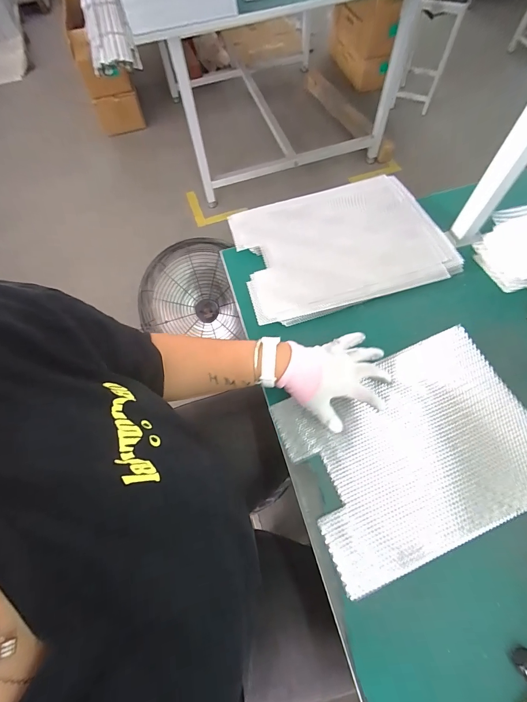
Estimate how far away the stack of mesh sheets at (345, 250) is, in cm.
59.3
